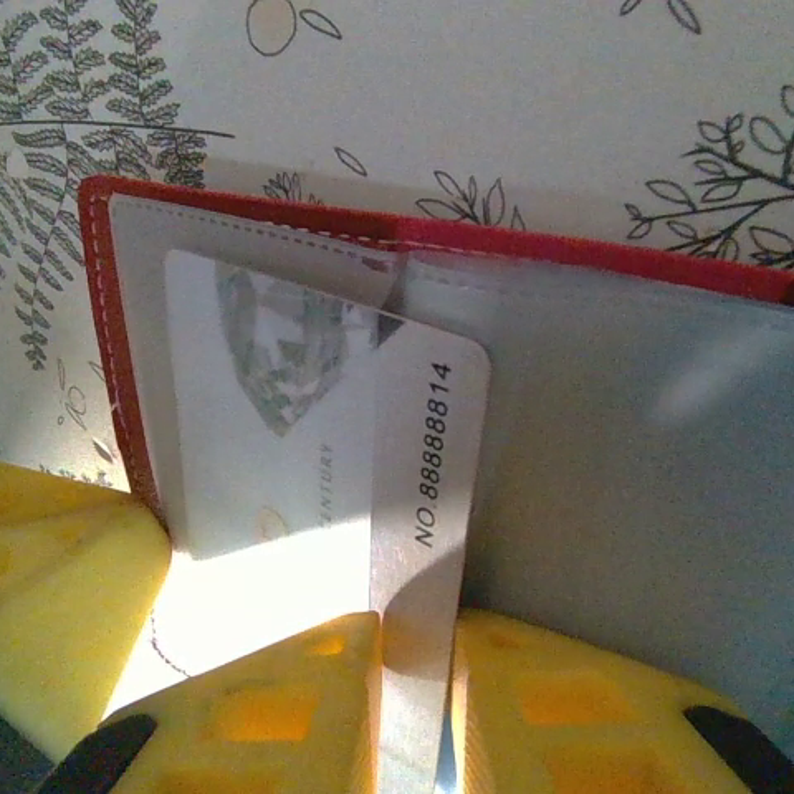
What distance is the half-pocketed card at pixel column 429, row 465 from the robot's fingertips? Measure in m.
0.030
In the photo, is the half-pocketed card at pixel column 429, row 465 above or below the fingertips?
above
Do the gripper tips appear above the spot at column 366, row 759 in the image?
yes
